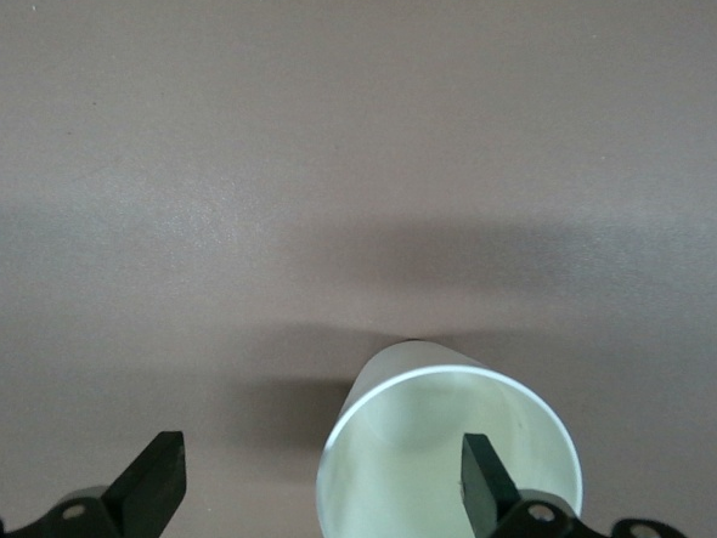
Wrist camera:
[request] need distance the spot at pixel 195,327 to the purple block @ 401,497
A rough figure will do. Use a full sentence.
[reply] I don't see the purple block anywhere in the frame.
[request] Find the distance between the spot at pixel 153,10 and the camera. A rough figure will do. Use a full sentence.
[reply] From the viewpoint of this photo, the spot at pixel 153,10 is 21 cm away.
[request] So how far away from us is the cup @ 435,471 in this picture? A rough figure will do. Tell me briefly.
[reply] The cup @ 435,471 is at a depth of 21 cm.
